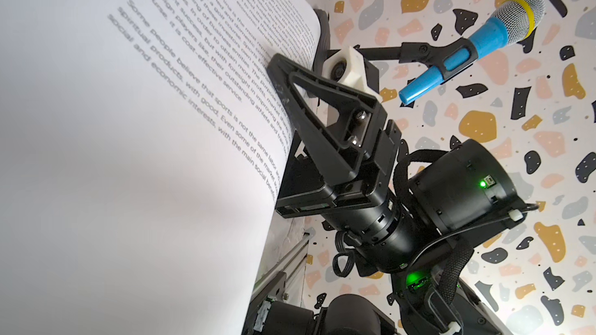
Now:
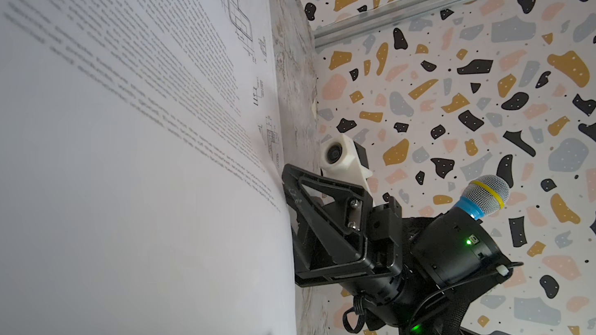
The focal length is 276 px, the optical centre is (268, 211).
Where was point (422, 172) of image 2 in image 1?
[439, 25]
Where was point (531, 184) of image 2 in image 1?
[550, 50]
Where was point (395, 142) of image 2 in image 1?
out of view
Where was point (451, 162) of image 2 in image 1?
[474, 16]
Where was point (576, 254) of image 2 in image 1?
[568, 131]
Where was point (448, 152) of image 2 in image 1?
[474, 3]
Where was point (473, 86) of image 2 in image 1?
out of view
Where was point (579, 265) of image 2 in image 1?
[566, 143]
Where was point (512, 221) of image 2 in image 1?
[517, 91]
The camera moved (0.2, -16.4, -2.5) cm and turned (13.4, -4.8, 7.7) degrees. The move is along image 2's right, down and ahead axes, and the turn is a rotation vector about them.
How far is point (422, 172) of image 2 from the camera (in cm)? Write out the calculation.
Same point in image 1: (439, 25)
Lens distortion: small, but non-square pixels can throw off triangulation
Depth ≈ 57.4 cm
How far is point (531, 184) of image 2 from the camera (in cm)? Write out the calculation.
Same point in image 1: (550, 50)
Lens distortion: small, but non-square pixels can throw off triangulation
Depth ≈ 51.4 cm
